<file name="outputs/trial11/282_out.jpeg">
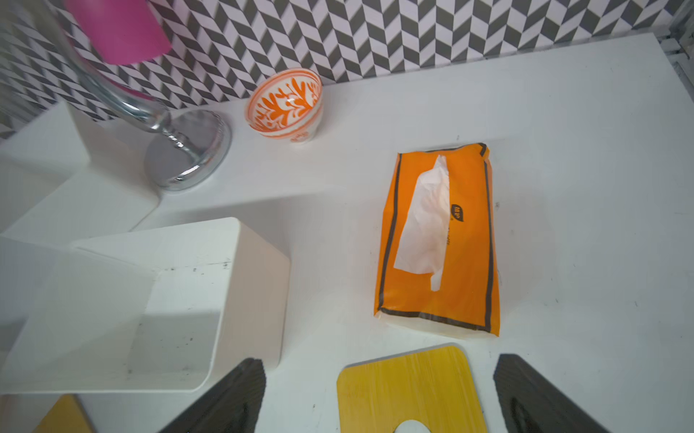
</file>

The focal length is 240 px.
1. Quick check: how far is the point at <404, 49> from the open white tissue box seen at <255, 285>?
approximately 392 millimetres
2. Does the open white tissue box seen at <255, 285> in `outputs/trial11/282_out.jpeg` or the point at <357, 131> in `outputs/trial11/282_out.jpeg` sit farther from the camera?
the point at <357, 131> in `outputs/trial11/282_out.jpeg`
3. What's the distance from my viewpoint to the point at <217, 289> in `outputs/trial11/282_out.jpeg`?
approximately 303 millimetres
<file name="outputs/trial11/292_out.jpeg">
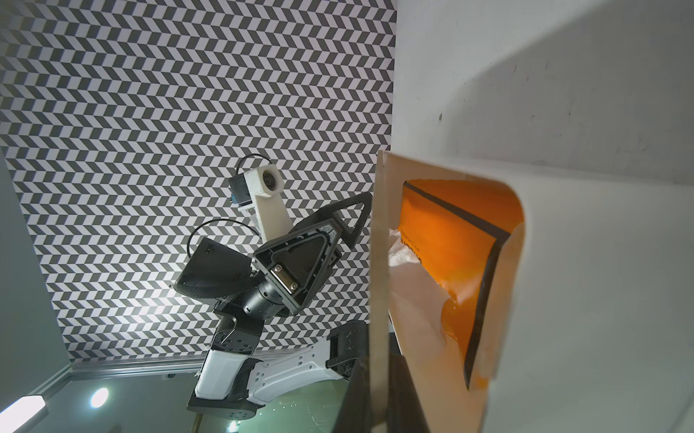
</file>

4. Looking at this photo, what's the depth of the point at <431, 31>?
approximately 321 millimetres
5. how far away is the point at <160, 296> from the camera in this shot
approximately 640 millimetres
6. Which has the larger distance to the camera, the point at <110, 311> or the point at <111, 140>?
the point at <110, 311>
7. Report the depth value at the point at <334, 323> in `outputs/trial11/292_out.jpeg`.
approximately 744 millimetres
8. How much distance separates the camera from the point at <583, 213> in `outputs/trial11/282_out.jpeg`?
approximately 252 millimetres
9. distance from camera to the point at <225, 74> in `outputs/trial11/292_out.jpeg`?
approximately 541 millimetres
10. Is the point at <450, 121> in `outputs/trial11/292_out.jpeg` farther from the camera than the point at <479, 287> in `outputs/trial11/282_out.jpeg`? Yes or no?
yes
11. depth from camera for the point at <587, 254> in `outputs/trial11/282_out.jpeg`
approximately 236 millimetres
